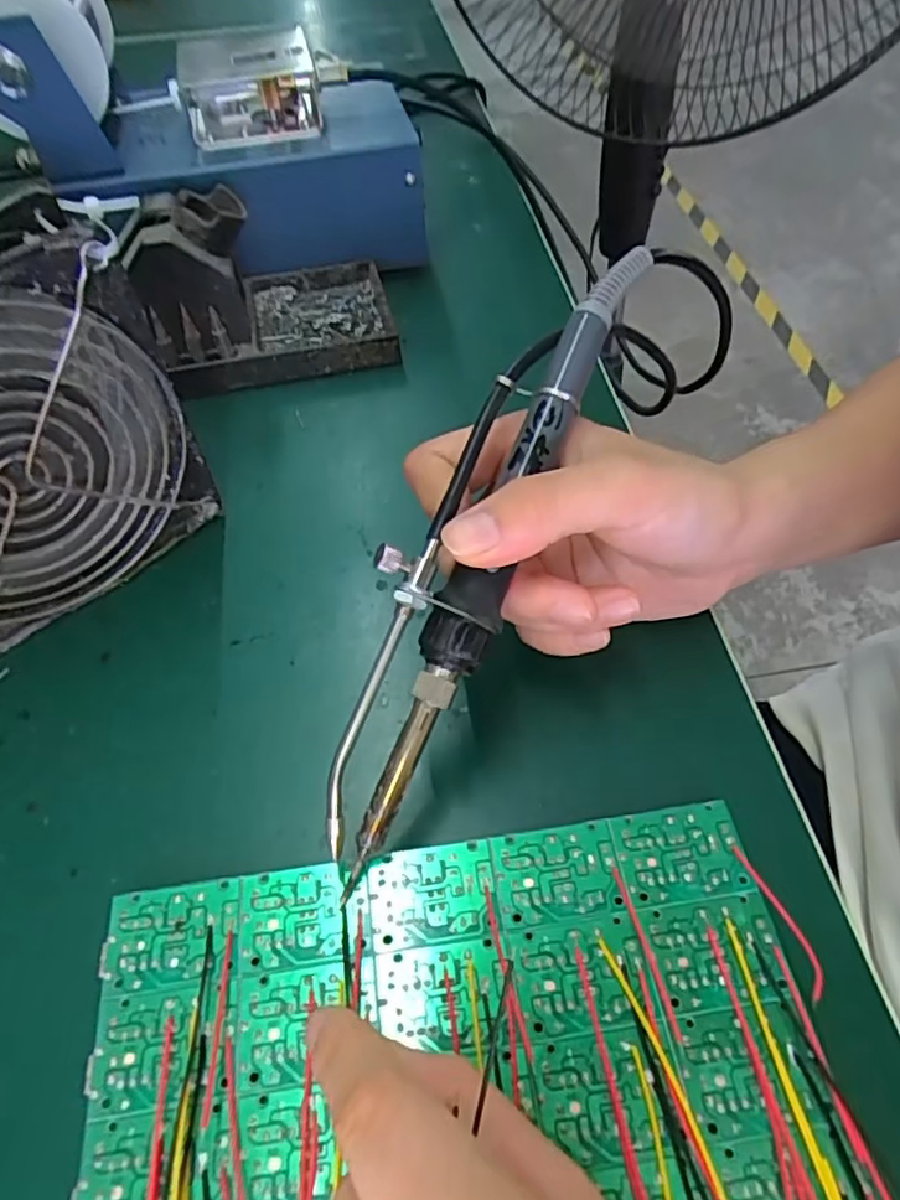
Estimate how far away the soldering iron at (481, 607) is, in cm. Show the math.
Edges: (614, 263), (344, 906)
Real size across the view: about 20.2 cm
Size in the image = sqrt((614 - 344)^2 + (906 - 263)^2) = 697 px
Focal length: about 720 px
Distance = focal length * real size / size in the image = 720 * 20.2 / 697 = 20.9 cm
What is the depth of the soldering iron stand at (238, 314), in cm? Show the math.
Edges: (133, 291), (385, 291)
Real size across the view: about 12.2 cm
Size in the image = 385 - 133 = 252 px
Distance = focal length * real size / size in the image = 720 * 12.2 / 252 = 34.9 cm
